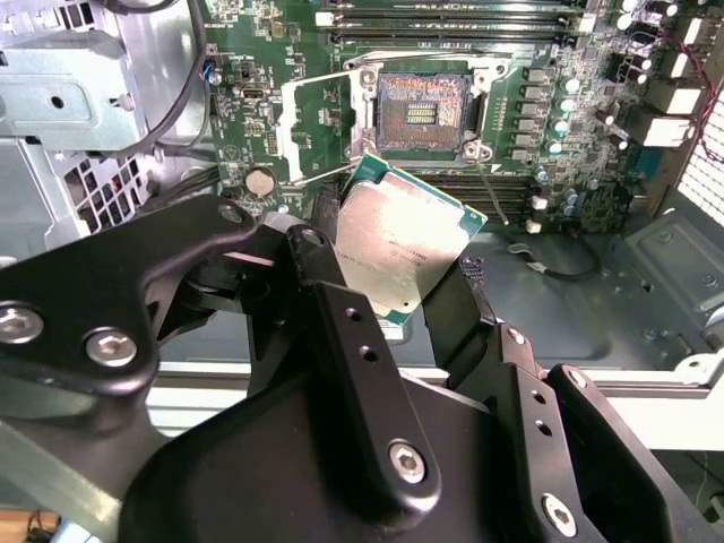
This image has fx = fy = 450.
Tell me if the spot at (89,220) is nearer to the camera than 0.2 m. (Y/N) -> N
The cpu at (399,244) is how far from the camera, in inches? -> 5.7 in
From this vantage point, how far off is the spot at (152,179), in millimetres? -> 348 mm
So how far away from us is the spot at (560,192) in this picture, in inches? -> 12.9 in
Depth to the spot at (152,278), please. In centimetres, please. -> 7.8 cm
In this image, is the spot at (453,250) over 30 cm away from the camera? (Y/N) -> N
